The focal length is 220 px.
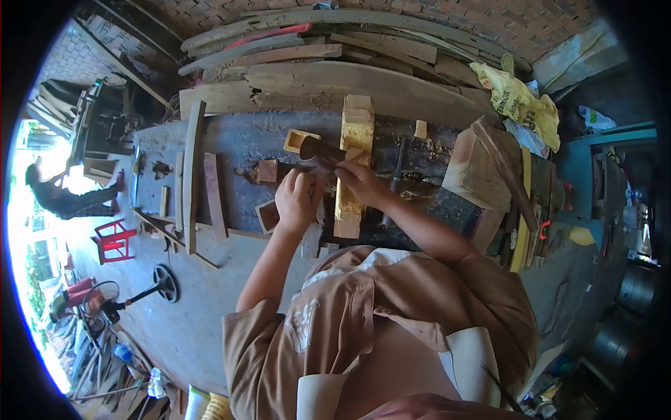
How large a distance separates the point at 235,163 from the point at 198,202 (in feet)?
0.644

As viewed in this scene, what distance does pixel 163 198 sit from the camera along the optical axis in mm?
662

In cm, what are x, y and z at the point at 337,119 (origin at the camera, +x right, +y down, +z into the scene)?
(-0.1, -26.6, 58.6)

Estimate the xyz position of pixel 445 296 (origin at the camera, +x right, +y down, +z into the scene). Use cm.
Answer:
(12.6, 10.0, 21.3)

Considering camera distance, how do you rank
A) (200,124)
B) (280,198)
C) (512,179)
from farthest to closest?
(200,124) → (512,179) → (280,198)

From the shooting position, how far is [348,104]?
1.824 feet

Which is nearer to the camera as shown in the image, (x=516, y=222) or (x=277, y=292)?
(x=277, y=292)

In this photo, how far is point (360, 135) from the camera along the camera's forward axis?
56.7 cm

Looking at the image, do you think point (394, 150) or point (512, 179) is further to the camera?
point (394, 150)

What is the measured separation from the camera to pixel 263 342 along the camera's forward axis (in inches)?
9.15

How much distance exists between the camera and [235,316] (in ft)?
1.022

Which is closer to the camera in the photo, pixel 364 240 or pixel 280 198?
pixel 280 198

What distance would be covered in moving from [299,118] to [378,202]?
396mm

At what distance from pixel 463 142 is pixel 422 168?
0.487ft

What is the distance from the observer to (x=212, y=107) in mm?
905

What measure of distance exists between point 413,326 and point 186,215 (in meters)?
0.766

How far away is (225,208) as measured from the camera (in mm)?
642

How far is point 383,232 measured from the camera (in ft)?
2.028

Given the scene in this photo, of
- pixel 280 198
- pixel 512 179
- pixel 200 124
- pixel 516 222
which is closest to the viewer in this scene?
pixel 280 198

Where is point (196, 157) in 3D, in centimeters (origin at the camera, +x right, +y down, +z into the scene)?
(-49.0, -18.4, 61.4)

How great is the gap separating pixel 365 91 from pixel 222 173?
2.268 feet

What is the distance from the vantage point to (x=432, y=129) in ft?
1.878

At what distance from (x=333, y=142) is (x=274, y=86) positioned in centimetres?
55.2
